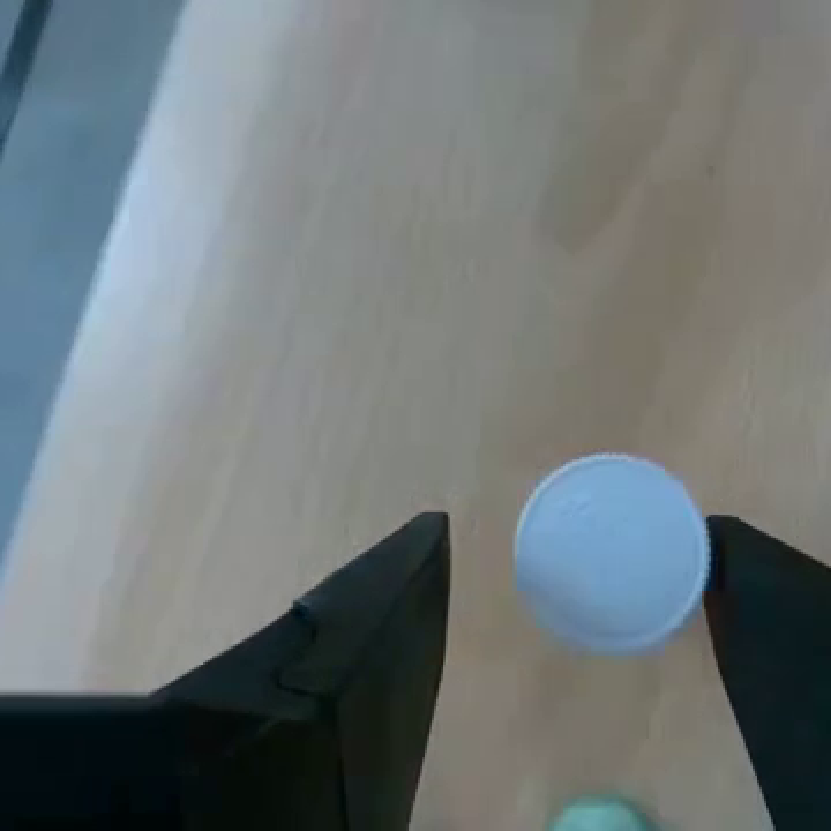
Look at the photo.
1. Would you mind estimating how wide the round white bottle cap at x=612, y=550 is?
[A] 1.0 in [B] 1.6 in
[A] 1.0 in
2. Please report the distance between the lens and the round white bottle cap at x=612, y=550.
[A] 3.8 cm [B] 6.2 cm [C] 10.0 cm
[C] 10.0 cm
